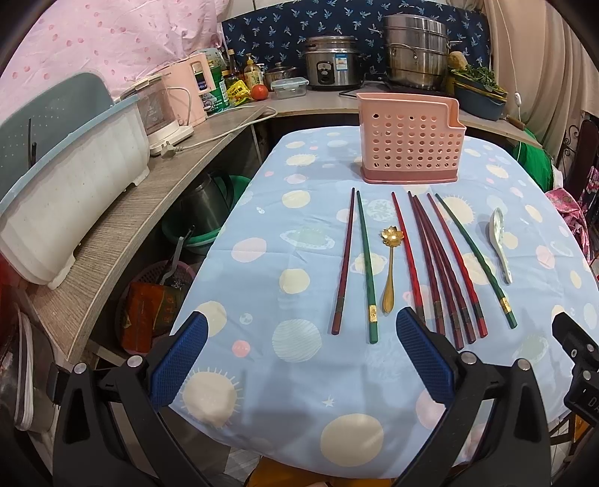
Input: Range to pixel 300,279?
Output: Estimated at 0.260 m.
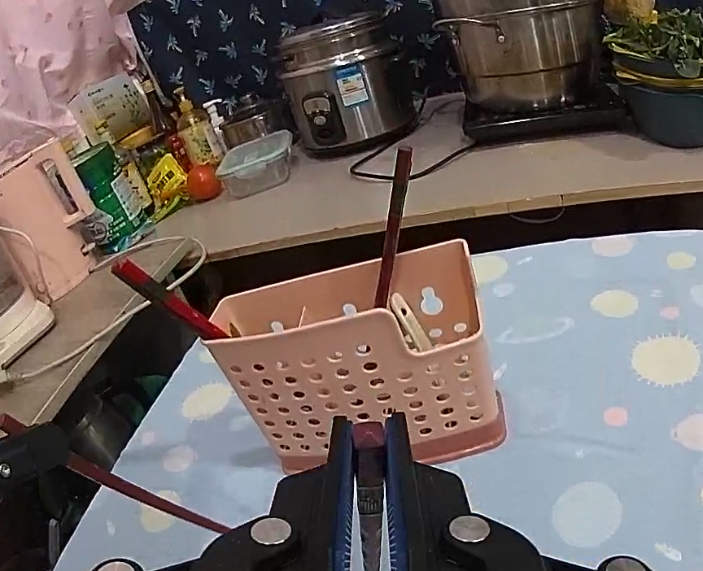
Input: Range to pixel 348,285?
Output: Estimated at 0.363 m.
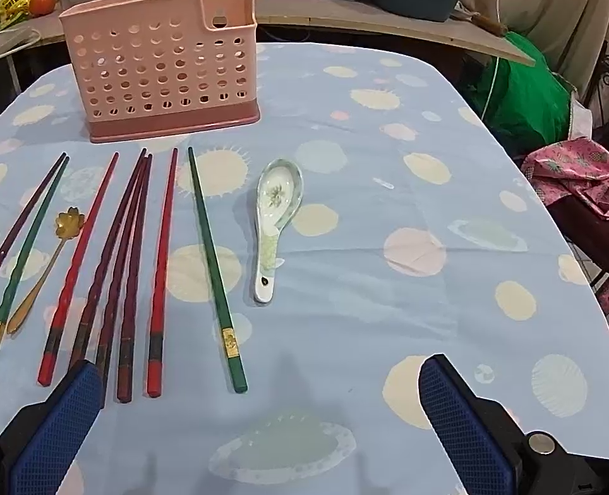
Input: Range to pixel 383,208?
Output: Estimated at 0.312 m.
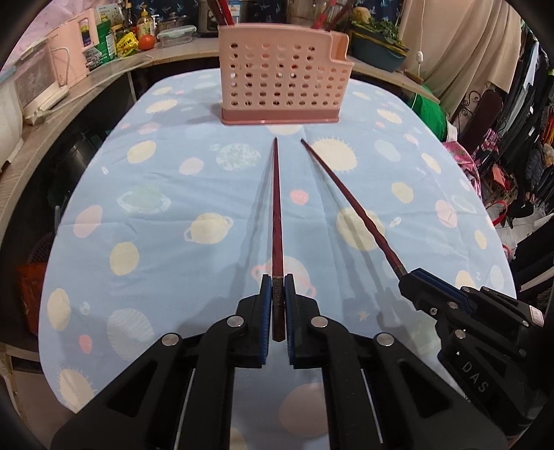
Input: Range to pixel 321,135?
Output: Estimated at 0.278 m.
